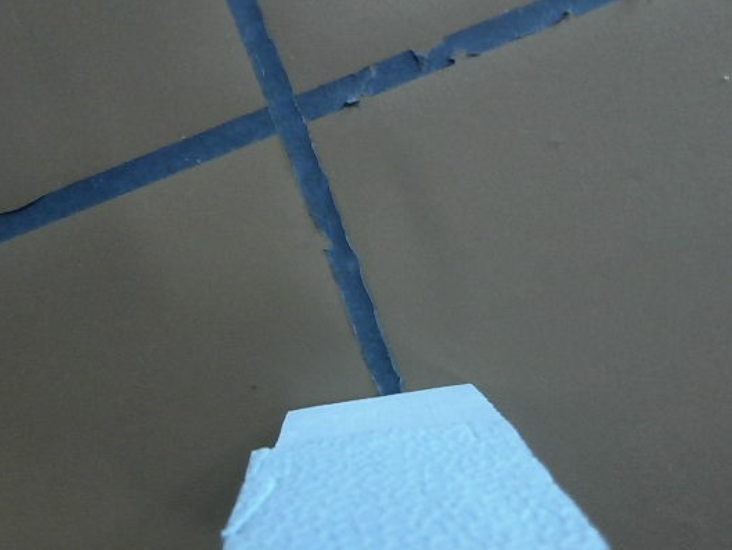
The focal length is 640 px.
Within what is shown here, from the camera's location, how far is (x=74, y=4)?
0.218 m

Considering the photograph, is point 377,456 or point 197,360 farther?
point 197,360

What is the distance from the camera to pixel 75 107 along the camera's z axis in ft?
0.714

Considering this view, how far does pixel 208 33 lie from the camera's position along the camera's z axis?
217 mm

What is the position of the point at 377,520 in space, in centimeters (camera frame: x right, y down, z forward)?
(0.2, 4.4, 11.7)

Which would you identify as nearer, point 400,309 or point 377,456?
point 377,456

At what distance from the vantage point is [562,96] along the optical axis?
0.215 m

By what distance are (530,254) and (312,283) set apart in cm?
7.4

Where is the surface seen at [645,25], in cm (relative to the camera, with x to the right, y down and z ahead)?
(9.3, -8.3, 21.4)

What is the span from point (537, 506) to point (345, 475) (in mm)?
39

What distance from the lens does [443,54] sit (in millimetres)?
215

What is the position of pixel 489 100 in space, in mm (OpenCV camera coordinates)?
(41, -58, 215)

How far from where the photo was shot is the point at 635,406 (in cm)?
21.4

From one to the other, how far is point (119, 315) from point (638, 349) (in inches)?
6.84

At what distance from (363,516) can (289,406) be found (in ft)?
0.331

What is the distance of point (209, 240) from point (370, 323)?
0.200 feet

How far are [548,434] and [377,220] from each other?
0.091 meters

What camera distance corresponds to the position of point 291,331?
0.216 m

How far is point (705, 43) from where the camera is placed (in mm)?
214

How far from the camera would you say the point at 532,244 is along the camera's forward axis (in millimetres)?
215

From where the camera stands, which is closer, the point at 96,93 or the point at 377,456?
the point at 377,456
